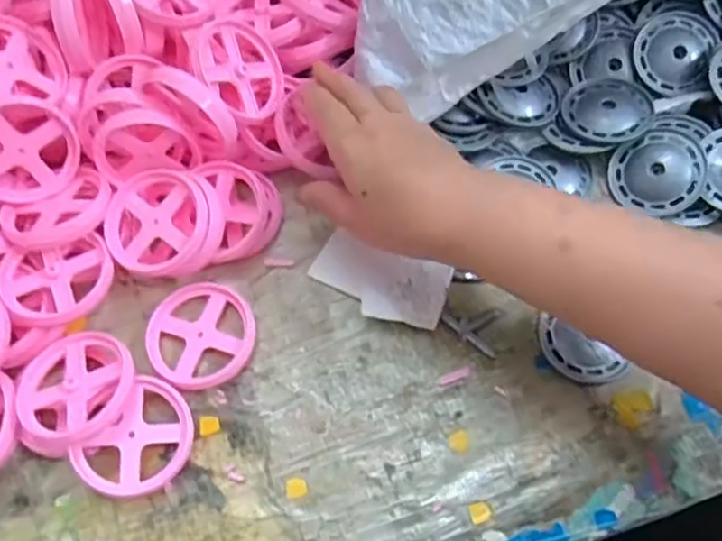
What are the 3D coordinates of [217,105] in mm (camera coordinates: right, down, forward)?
(-86, -100, 394)

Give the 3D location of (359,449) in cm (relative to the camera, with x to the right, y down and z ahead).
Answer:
(-0.1, 10.1, 36.5)

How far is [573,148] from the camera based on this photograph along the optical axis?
42.1cm

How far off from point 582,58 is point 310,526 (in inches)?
13.83

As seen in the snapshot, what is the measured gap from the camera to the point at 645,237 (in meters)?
0.271

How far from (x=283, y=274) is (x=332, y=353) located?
2.42 inches

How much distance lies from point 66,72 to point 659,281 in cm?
37.7

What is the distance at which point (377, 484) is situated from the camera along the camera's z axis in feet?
1.166

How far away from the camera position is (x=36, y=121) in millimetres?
396

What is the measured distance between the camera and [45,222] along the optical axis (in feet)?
1.316

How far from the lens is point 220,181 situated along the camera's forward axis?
0.416 meters

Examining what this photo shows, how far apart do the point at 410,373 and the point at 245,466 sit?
10.7 cm

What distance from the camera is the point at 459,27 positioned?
15.90 inches

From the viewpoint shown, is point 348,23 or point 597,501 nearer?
point 597,501

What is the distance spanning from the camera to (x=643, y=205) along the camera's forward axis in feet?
1.346

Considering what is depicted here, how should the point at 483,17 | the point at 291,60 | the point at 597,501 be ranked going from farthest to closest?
the point at 291,60 → the point at 483,17 → the point at 597,501

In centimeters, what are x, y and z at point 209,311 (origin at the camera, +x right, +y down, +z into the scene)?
(-9.2, 2.5, 39.9)

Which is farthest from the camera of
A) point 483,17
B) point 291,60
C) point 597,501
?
point 291,60

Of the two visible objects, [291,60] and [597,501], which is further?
[291,60]

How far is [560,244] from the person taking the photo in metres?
0.285

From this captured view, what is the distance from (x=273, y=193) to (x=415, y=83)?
11.5cm

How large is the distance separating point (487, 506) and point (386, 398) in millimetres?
80

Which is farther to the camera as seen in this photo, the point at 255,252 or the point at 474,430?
the point at 255,252
